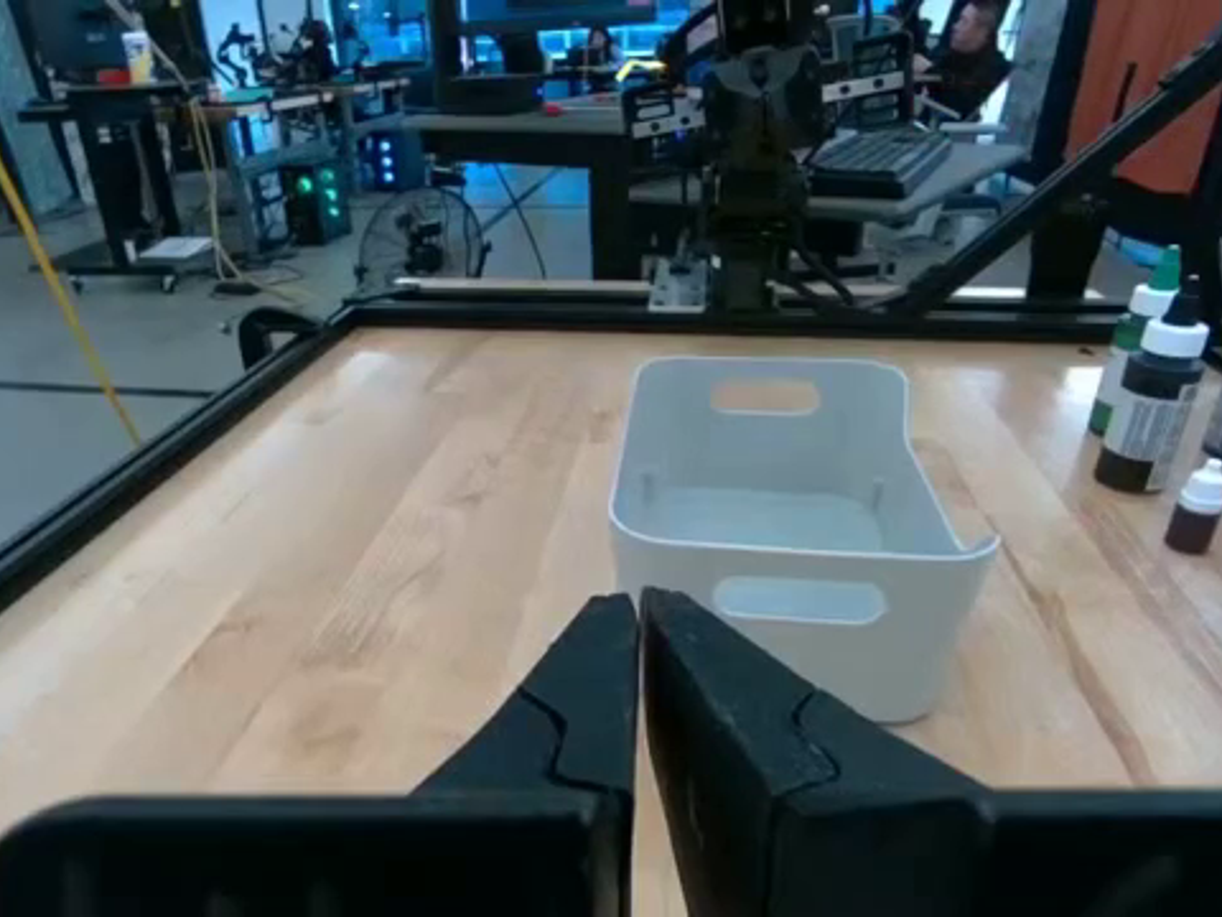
The placed bottle @ (1167, 368) length (millimetres)?

around 126 mm

Depth to the placed bottle @ (1167, 368), please. [millimetres]

around 438 mm

What depth would a depth sensor at the camera report for the white cap @ (1205, 485) (millimetres)?

around 408 mm

What's the straight distance from the placed bottle @ (1167, 368) over to the white cap @ (1205, 485) (millimetres)?

around 69 mm

